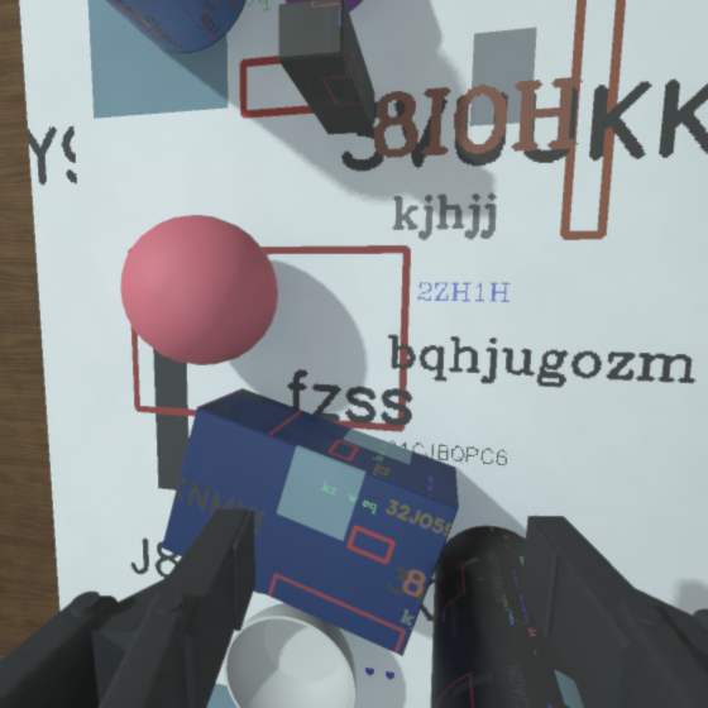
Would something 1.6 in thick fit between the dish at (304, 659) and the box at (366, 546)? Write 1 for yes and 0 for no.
0

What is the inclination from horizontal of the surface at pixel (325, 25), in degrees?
0 degrees

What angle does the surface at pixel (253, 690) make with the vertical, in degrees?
21 degrees

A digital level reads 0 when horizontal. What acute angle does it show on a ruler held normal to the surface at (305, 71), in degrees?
0 degrees

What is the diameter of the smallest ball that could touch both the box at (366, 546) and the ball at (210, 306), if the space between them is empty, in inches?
0.7 in

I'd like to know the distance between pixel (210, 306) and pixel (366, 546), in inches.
4.5 in

